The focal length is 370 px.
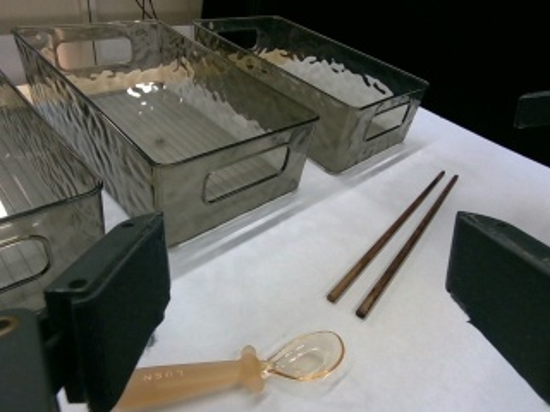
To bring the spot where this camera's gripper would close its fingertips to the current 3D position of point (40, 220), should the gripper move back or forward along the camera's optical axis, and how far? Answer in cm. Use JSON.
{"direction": "forward", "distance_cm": 6.9}

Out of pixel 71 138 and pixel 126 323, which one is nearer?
pixel 126 323

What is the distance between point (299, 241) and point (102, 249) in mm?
235

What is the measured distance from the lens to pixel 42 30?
36.1cm

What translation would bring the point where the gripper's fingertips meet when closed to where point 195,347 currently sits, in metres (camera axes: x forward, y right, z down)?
(0.106, -0.058, 0.076)

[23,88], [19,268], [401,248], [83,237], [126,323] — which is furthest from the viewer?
[23,88]

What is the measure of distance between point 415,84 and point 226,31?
26.0 cm

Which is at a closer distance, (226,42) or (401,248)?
(401,248)

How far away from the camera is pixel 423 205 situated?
373 mm

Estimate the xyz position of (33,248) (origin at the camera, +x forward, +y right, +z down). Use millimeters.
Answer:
(251, -162, 28)

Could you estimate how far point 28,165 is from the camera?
311mm

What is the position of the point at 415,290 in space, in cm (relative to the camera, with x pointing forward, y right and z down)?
(28.3, 10.7, 6.5)

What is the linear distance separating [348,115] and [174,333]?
0.775 feet

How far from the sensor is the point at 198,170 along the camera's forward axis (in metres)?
0.242

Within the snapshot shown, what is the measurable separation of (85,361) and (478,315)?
82mm

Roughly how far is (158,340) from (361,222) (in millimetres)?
197

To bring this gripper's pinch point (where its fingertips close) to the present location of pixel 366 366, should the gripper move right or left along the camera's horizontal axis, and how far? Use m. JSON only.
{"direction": "right", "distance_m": 0.045}

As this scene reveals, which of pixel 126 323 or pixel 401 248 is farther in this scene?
pixel 401 248

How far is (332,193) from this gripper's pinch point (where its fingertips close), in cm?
25.4

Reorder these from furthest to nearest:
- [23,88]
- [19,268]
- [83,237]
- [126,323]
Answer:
[23,88] → [19,268] → [83,237] → [126,323]

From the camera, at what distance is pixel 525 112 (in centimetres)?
28.0

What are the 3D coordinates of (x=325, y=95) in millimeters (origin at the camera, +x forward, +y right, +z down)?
(351, 48, -105)

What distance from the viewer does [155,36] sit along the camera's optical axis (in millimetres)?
439

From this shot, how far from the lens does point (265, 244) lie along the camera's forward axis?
0.293 m

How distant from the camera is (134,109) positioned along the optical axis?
415 mm

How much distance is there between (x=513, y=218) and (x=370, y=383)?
26.7cm

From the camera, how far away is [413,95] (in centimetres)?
40.8
